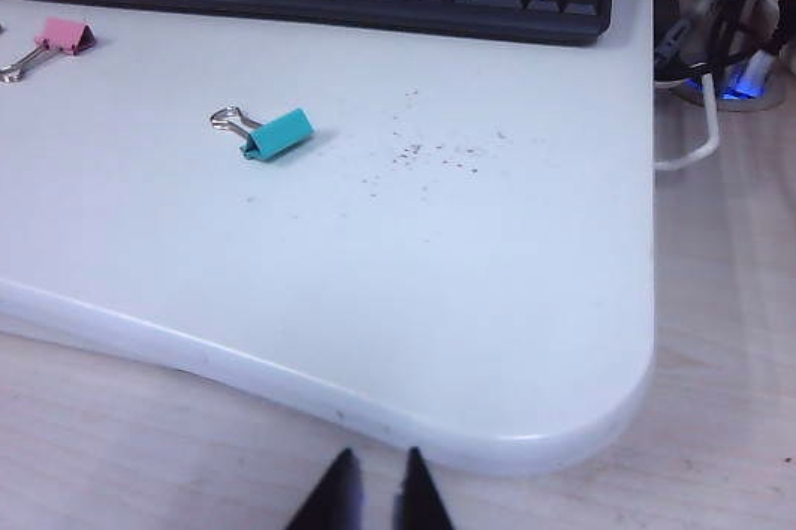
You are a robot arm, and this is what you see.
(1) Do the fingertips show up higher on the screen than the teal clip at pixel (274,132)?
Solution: No.
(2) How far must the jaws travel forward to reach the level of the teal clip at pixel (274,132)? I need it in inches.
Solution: It's 7.2 in.
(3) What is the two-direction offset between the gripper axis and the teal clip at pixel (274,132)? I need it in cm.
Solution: Shift 6.5 cm to the left and 4.1 cm down.
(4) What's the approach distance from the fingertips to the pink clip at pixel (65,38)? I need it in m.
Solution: Still 0.271 m.
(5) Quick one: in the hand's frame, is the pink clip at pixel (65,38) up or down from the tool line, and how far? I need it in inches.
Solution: The up/down move of the end effector in its own frame that lines it up with the pink clip at pixel (65,38) is 1.3 in down.
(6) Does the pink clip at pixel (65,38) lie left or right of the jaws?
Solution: Going by the photo, left.
